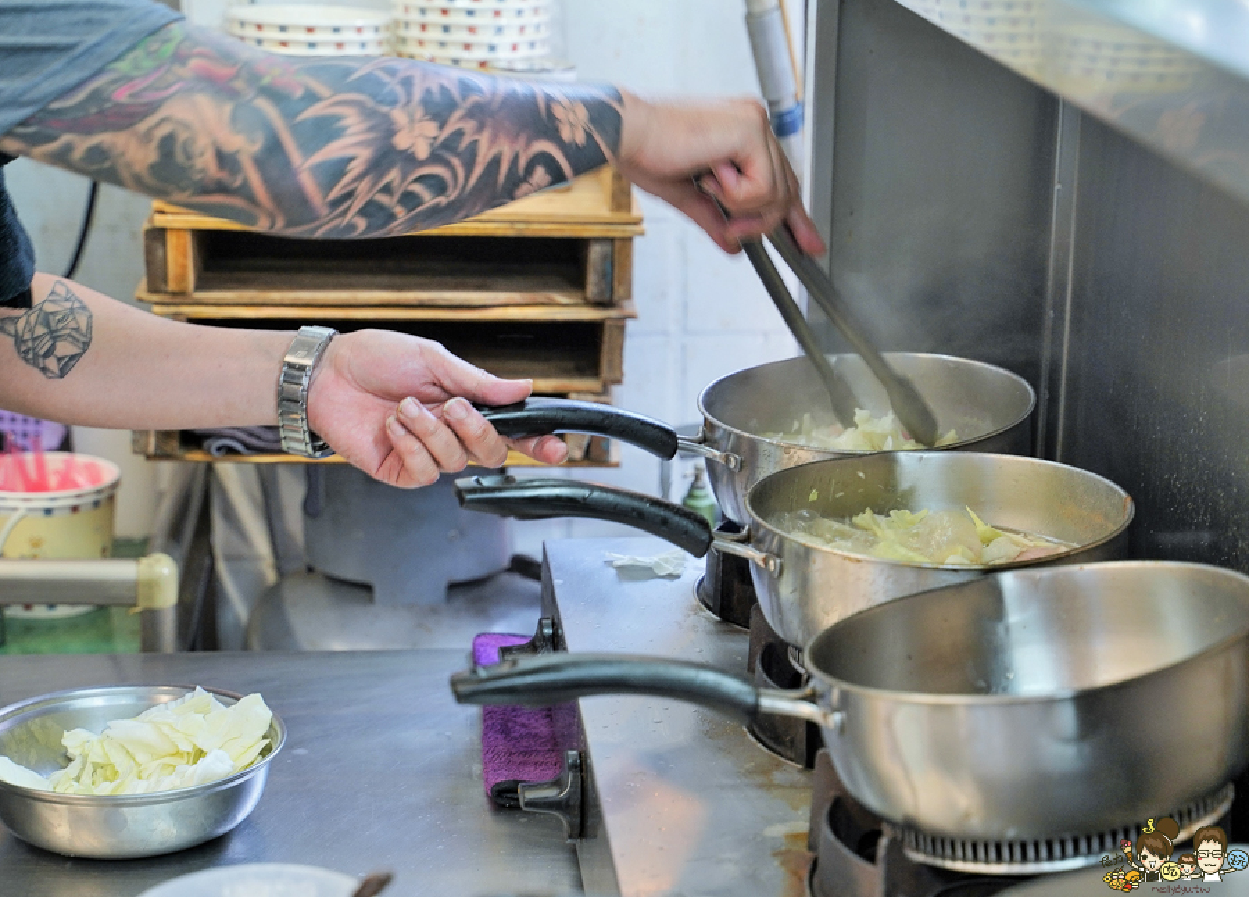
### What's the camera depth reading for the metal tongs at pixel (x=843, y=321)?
118.8 centimeters

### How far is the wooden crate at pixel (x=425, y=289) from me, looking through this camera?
158.2 centimeters

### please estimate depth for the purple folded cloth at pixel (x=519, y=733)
119.1 centimeters

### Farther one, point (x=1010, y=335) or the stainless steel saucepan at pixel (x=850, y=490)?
Point (x=1010, y=335)

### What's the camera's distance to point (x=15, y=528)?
179.6 centimeters

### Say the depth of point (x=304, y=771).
116.9 centimeters

